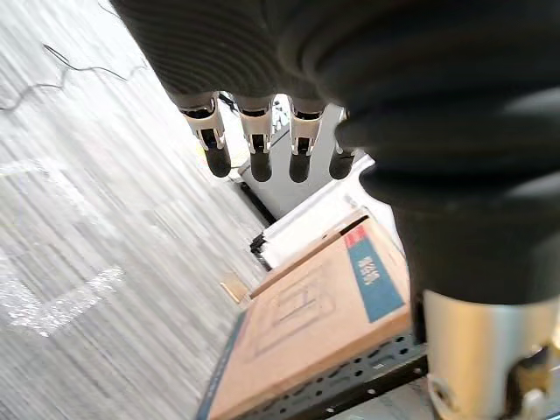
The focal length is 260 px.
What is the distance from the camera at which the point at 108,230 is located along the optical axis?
793mm

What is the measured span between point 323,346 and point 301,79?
1.773ft

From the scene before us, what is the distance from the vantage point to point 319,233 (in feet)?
3.482

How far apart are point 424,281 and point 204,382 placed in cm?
86.0

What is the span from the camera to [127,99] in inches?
49.57

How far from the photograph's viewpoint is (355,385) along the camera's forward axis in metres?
0.316

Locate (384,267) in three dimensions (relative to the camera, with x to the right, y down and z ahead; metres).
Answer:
(0.211, 0.110, 0.580)

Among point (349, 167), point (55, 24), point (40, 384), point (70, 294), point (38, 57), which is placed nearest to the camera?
point (349, 167)

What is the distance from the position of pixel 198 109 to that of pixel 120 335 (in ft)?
2.415

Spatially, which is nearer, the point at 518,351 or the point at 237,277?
the point at 518,351

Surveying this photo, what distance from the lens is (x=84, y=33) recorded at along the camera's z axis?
1.261 metres

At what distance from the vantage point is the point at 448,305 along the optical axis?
5.9cm

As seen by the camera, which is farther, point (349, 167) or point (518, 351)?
point (349, 167)

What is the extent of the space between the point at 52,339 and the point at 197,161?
1.088m

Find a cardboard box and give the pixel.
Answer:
[324, 324]

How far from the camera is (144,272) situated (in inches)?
31.85

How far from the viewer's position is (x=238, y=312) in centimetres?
103.8

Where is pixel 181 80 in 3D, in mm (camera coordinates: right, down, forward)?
(-31, -40, 77)
